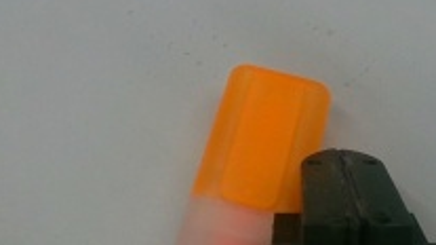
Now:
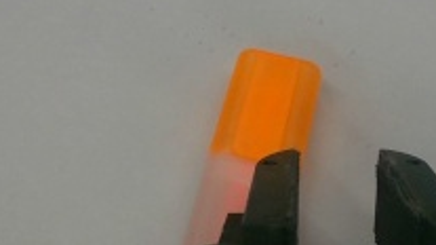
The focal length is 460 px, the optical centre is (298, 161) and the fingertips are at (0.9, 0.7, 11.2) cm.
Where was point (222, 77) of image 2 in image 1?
[211, 97]
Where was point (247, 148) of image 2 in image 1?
[238, 190]
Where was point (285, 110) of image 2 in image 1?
[287, 142]
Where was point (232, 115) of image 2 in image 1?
[221, 147]
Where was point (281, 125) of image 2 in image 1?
[281, 161]
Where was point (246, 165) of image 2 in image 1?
[237, 210]
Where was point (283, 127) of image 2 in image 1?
[284, 164]
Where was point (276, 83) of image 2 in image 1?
[276, 107]
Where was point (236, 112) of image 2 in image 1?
[226, 144]
